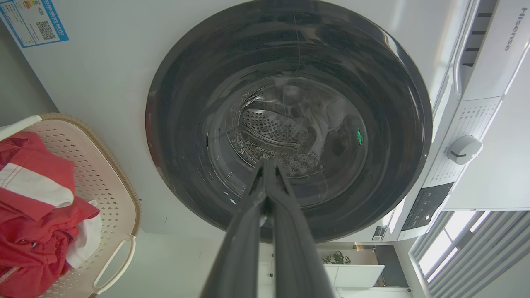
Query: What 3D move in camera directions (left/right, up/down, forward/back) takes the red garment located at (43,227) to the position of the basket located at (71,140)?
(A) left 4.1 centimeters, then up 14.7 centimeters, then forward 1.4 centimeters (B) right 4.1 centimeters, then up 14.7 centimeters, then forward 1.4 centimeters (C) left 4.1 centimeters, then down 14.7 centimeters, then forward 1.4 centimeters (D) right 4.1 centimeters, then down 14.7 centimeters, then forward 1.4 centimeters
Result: B
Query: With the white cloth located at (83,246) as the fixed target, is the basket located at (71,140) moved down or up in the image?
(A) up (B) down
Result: B
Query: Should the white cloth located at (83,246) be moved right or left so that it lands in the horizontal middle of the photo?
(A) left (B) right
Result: B
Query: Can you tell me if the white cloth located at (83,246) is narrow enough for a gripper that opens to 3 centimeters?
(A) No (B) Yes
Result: A
